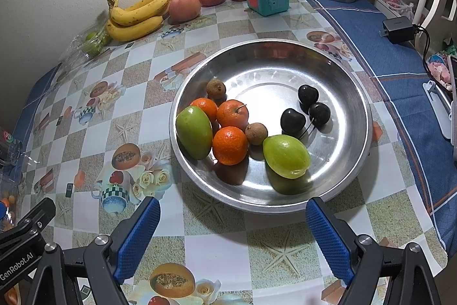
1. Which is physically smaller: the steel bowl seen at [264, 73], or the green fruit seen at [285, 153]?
the green fruit
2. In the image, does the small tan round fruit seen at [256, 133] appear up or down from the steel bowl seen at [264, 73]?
down
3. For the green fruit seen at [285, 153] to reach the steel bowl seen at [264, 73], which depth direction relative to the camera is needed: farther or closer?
farther
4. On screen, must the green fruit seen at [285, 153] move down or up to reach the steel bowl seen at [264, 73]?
up
